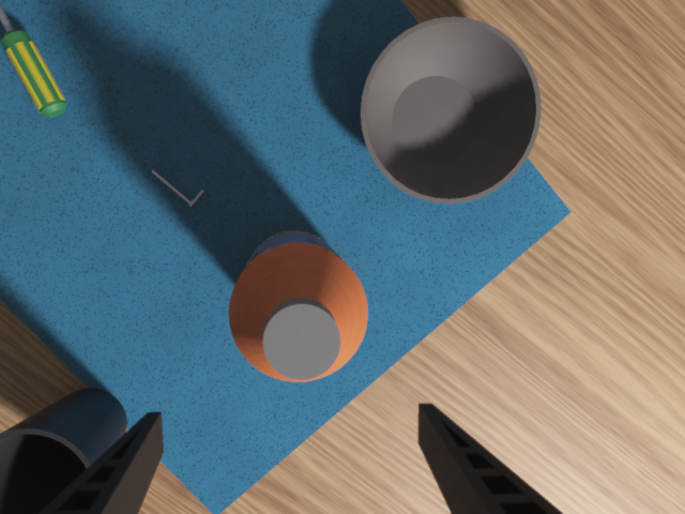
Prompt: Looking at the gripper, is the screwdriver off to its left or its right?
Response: Left

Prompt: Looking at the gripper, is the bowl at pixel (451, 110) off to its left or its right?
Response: Right

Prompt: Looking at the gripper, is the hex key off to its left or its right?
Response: Left

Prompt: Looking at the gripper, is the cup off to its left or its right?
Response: Left

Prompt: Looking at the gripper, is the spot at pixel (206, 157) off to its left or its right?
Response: Left

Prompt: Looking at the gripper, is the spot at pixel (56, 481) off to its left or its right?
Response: Left

